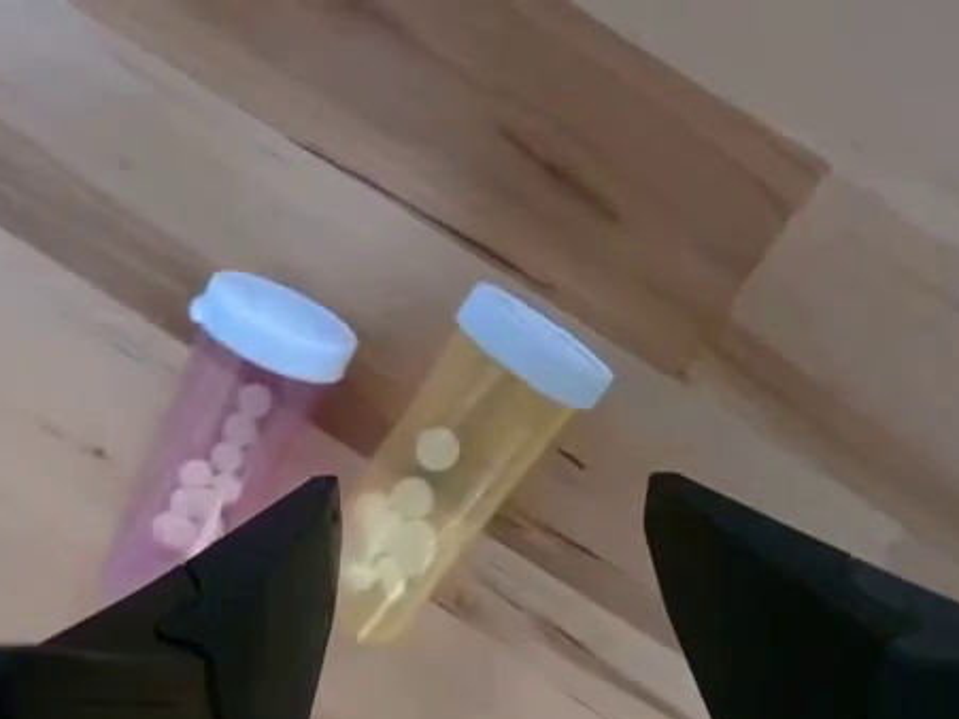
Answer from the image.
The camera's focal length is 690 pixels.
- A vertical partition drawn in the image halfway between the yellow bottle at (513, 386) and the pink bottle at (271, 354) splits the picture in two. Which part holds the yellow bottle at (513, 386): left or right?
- Right
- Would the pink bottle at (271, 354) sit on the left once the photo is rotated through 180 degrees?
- No
